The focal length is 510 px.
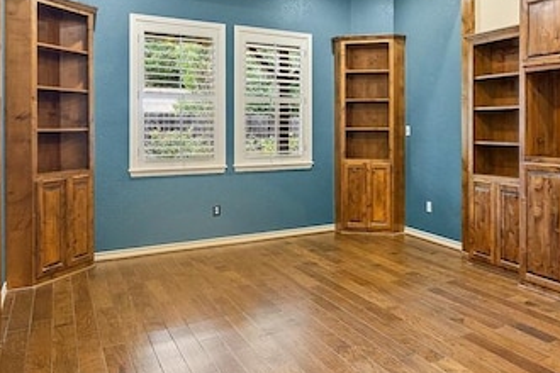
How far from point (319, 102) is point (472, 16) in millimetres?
2327

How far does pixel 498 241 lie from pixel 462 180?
0.82m

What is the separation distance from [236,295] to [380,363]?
5.41 ft

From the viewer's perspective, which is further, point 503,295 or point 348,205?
point 348,205

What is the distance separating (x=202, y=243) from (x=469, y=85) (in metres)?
3.39

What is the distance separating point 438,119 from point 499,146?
0.97m

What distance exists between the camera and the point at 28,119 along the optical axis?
4616 millimetres

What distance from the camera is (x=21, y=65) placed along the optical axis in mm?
4543

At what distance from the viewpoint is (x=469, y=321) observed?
11.0ft

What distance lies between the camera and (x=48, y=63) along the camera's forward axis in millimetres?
5151

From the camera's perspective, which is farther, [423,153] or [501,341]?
[423,153]

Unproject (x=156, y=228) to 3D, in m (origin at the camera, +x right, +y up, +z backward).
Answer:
(-1.25, -0.42, -5.82)

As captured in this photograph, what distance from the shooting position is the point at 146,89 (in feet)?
18.7

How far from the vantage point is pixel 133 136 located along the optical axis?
5703 millimetres

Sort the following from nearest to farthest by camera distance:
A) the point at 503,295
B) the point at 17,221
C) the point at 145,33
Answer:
the point at 503,295
the point at 17,221
the point at 145,33

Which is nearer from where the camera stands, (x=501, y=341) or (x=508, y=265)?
(x=501, y=341)

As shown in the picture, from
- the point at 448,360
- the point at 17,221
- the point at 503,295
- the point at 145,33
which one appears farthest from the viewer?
the point at 145,33

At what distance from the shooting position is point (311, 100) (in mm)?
6451

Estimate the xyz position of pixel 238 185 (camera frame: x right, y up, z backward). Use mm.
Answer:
(-439, 27, -6143)

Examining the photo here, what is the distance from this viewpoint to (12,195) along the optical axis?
4.63 meters

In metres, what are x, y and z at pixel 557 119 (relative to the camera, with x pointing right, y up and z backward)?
(2.39, 0.57, -3.96)

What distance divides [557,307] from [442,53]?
3.16 meters

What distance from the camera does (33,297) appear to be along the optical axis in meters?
4.47
